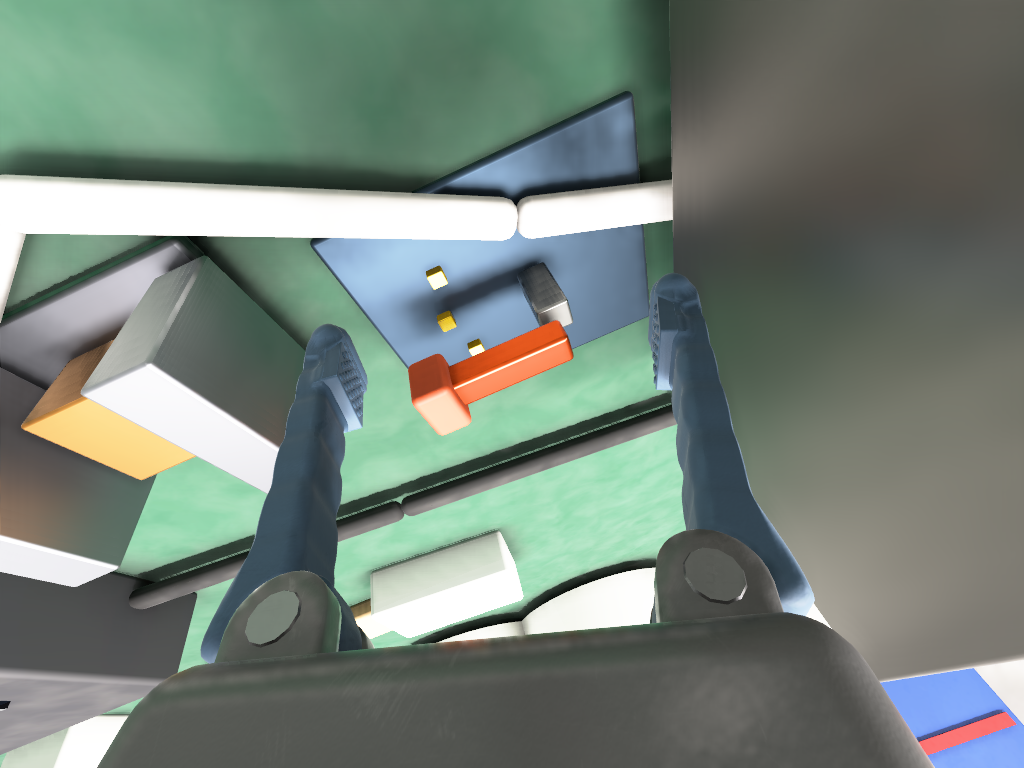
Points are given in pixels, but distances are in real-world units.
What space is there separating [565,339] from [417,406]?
86 mm

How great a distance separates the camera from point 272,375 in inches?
8.26

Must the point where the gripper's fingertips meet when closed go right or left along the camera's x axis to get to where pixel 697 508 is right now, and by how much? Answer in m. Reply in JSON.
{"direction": "right", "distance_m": 0.043}

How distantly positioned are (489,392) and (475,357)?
0.021m

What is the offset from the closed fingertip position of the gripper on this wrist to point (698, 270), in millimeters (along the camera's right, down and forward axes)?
(97, -34, 24)

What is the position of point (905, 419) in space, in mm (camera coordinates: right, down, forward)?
(116, 10, 119)

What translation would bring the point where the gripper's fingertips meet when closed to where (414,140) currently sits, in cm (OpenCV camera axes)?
(-4.4, -10.1, 2.9)

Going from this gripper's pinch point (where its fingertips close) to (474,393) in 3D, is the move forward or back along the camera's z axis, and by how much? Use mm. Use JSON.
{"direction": "forward", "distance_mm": 50}

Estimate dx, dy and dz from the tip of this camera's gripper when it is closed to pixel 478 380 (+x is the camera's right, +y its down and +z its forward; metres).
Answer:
(-0.013, 0.021, 0.044)

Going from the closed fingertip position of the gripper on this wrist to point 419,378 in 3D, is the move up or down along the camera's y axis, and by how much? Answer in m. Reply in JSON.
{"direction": "down", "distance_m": 0.020}

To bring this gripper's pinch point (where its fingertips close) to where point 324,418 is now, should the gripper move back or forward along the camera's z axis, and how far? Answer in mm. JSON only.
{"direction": "back", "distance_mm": 47}

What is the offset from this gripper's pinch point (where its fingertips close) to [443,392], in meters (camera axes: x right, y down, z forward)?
(-0.030, 0.027, 0.033)

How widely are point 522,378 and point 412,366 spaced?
62 mm

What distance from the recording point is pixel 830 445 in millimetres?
157

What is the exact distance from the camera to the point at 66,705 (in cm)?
36.3

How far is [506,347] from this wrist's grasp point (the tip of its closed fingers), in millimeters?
48

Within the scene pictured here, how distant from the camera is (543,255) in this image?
0.260m

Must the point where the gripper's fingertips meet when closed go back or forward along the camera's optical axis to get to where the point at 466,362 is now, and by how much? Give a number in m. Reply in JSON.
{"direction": "forward", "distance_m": 0.050}

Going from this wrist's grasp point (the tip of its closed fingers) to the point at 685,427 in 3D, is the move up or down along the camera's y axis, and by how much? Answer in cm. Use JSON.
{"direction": "down", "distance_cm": 3.4}

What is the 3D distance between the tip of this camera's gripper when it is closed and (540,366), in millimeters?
54
